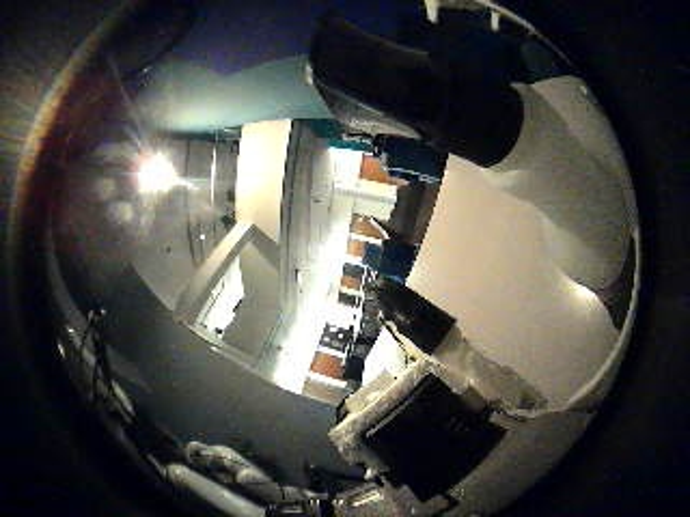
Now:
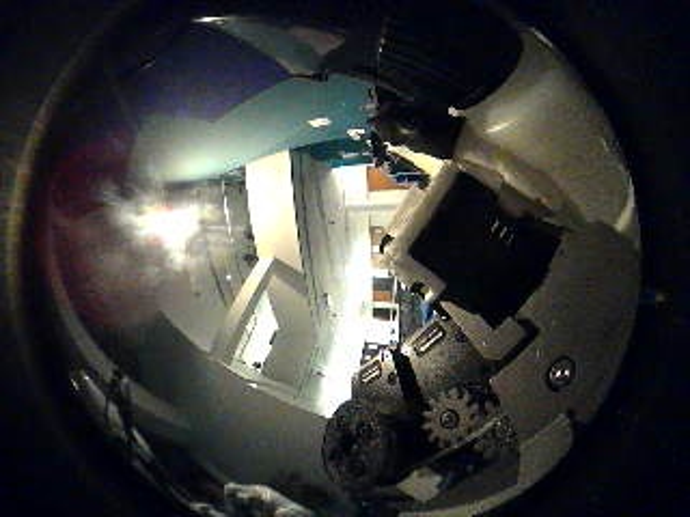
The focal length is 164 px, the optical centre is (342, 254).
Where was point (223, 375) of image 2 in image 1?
[184, 337]
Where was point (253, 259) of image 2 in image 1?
[230, 222]
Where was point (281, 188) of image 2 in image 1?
[274, 156]
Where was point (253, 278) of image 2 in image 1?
[227, 242]
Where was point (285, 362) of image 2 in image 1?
[247, 332]
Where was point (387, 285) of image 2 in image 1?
[357, 272]
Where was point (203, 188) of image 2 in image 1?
[196, 140]
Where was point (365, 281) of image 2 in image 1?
[337, 264]
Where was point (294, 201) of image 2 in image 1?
[285, 171]
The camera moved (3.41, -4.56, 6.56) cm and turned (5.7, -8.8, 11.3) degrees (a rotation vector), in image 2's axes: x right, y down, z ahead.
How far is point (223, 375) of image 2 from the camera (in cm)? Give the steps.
Same point in image 1: (184, 337)
Lens distortion: too large to triangulate
Depth ~ 195.5 cm
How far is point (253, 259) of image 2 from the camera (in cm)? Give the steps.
Same point in image 1: (230, 222)
Lens distortion: too large to triangulate
Depth ~ 463.3 cm
